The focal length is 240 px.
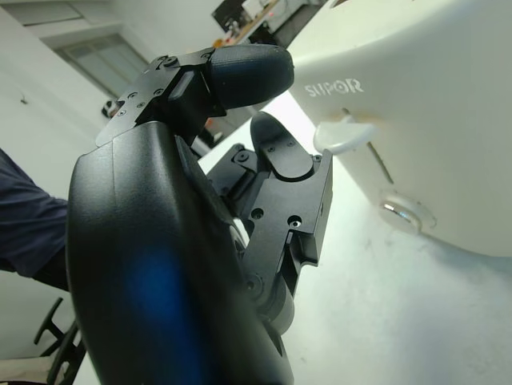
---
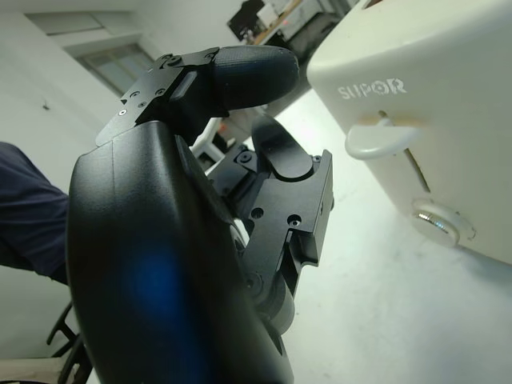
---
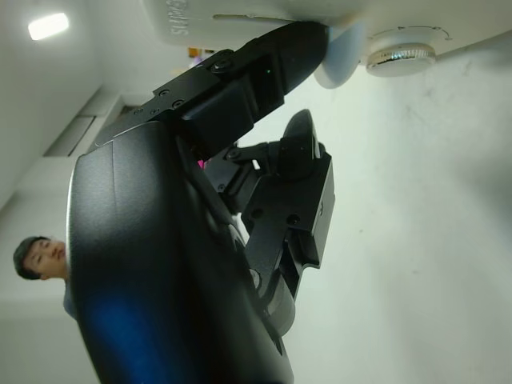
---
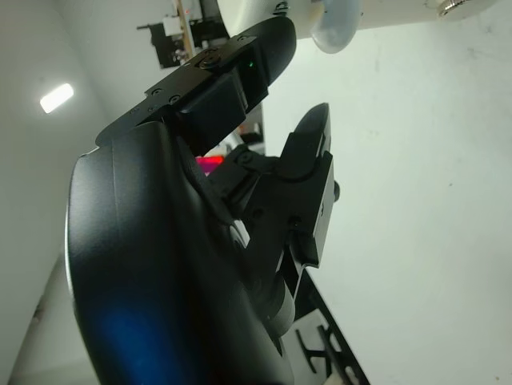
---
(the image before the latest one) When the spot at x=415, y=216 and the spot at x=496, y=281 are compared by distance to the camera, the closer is the spot at x=496, y=281.
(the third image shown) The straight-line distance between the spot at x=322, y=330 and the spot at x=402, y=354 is 13.1 cm.
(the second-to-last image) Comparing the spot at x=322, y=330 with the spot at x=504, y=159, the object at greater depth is the spot at x=322, y=330.
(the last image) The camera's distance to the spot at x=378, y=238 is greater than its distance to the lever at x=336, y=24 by 23.7 cm.
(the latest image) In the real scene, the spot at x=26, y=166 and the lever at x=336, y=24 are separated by 328.8 cm, point to point.
